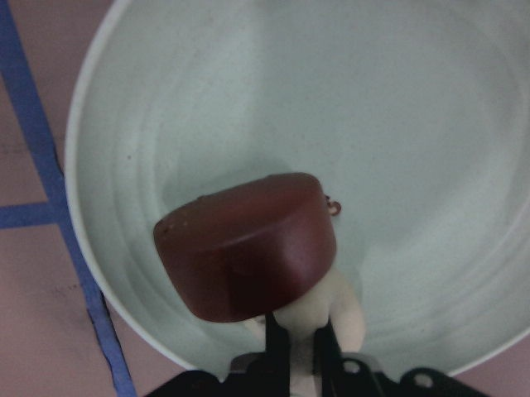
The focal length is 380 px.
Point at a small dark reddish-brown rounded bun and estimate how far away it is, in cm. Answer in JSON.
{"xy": [245, 248], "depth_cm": 11.7}
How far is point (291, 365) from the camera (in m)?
0.138
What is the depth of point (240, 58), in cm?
12.7
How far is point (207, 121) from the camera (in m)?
0.136
